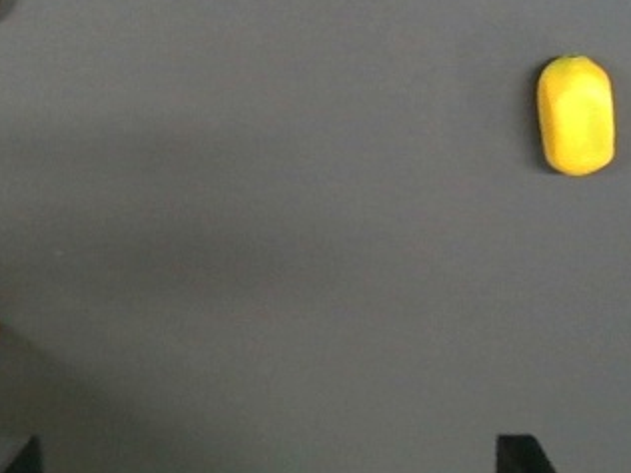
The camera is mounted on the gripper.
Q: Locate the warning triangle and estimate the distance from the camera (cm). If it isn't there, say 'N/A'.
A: N/A
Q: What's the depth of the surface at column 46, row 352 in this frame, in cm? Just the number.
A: 63.3
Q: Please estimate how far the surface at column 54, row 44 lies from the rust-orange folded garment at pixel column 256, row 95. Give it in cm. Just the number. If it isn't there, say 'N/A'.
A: N/A
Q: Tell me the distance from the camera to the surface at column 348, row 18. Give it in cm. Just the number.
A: 51.7
